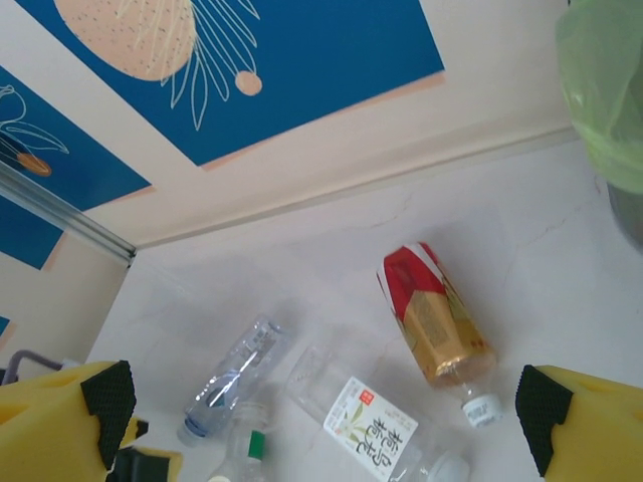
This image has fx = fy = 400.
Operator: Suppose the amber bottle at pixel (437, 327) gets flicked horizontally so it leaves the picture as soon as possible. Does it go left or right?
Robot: right
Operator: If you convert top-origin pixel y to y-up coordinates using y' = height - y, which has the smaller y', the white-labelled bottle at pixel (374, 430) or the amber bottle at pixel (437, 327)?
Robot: the white-labelled bottle
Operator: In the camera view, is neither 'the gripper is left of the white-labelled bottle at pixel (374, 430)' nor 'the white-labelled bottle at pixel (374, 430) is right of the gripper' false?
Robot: yes
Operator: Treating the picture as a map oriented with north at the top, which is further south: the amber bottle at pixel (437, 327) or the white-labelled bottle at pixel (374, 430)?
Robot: the white-labelled bottle
